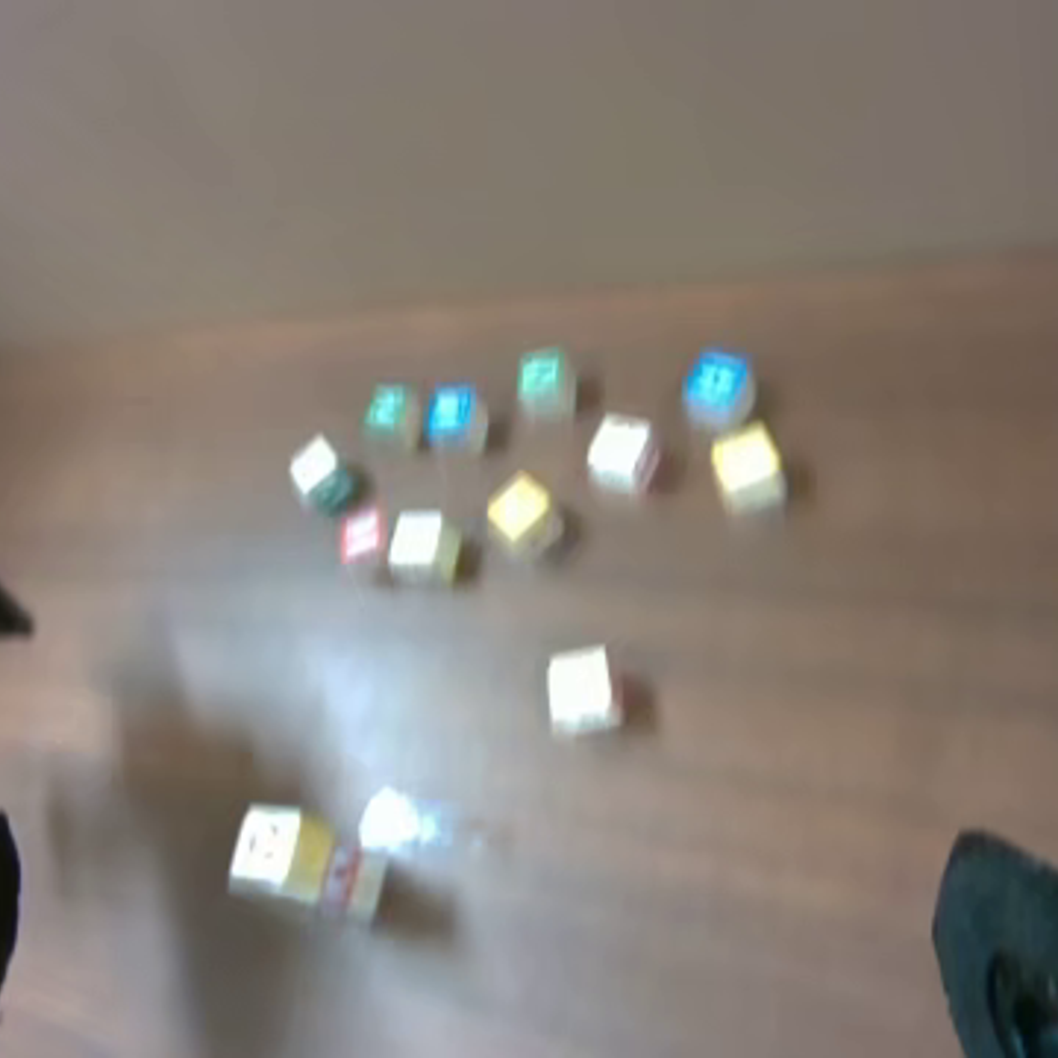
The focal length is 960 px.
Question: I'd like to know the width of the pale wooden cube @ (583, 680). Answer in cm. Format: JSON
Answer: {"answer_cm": 3.8}

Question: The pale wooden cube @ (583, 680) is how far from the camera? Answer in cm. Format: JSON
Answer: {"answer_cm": 49.1}

